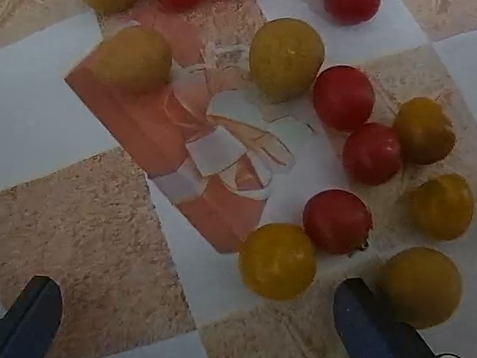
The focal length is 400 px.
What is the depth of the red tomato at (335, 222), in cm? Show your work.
Physical size ~ 1.9 cm
Edge pixels: (326, 252), (346, 191)
Apparent size = sqrt((346 - 326)**2 + (252 - 191)**2) = 64 px
Depth = focal length * physical size / apparent size = 400 * 1.9 / 64 = 11.9 cm
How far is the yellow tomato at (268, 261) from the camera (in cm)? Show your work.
Physical size ~ 2.2 cm
Edge pixels: (238, 261), (315, 261)
Apparent size = 315 - 238 = 77 px
Depth = focal length * physical size / apparent size = 400 * 2.2 / 77 = 11.4 cm
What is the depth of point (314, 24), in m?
0.15
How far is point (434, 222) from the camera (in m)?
0.11
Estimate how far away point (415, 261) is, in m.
0.10
